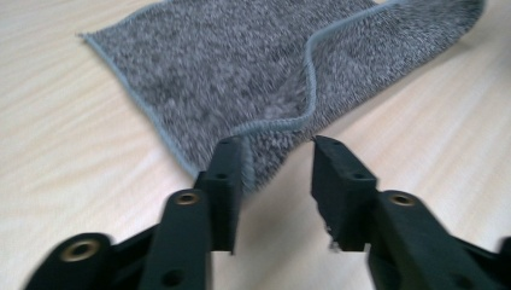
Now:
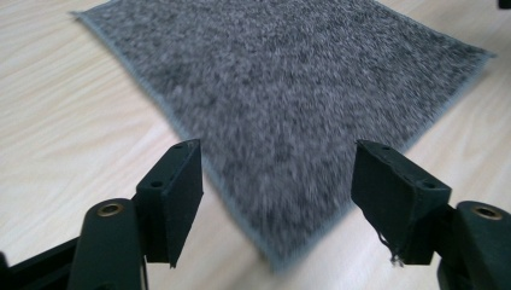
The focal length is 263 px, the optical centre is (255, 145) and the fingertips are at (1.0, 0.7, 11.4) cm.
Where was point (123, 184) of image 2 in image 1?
[114, 216]
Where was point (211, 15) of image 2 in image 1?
[214, 30]
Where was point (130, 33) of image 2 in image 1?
[131, 50]
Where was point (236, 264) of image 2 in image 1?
out of view
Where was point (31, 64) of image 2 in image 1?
[36, 92]
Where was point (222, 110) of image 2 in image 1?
[215, 123]
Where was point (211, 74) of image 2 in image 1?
[206, 86]
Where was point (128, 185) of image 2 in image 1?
[120, 216]
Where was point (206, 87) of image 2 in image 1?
[200, 99]
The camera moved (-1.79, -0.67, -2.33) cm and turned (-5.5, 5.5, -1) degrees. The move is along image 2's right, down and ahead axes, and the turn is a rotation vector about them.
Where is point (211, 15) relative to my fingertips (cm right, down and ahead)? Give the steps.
Match in image 1: (214, 30)
Lens distortion: small
Without the rotation = (214, 30) rotated by (5.5, -5.5, 1) degrees = (187, -5)
Parallax in x = 187 - 211 = -24 px
Pixels from centre = 187 - 255 = -68 px
Depth = (focal length * move right - pixels from centre * move ahead) / parallax = (263 * (-1.79) - (-68) * (-2.33)) / (-24) = (-470.77 - 158.44) / (-24) = -629.21 / (-24) = 26.2 cm
Right of the camera: about -4.4 cm
Down from the camera: about -13.1 cm
Offset = (right, down, depth) - fingertips = (-4.4, -13.1, 26.2) - (1.0, 0.7, 11.4) = (-5.4, -13.8, 14.8) cm
If I closed now, would that point be between the fingertips? no
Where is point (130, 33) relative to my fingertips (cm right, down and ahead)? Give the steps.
Match in image 1: (131, 50)
Lens distortion: small
Without the rotation = (131, 50) rotated by (5.5, -5.5, 1) degrees = (94, 12)
Parallax in x = 94 - 130 = -36 px
Pixels from centre = 94 - 255 = -161 px
Depth = (focal length * move right - pixels from centre * move ahead) / parallax = (263 * (-1.79) - (-161) * (-2.33)) / (-36) = (-470.77 - 375.13) / (-36) = -845.9 / (-36) = 23.5 cm
Right of the camera = (x - centre x) * depth / focal length = (130 - 255) * 23.5 / 263 = -11.2 cm
Down from the camera = (y - centre y) * depth / focal length = (33 - 145) * 23.5 / 263 = -10.0 cm
Offset = (right, down, depth) - fingertips = (-11.2, -10.0, 23.5) - (1.0, 0.7, 11.4) = (-12.2, -10.7, 12.1) cm
If I closed now, would that point be between the fingertips? no
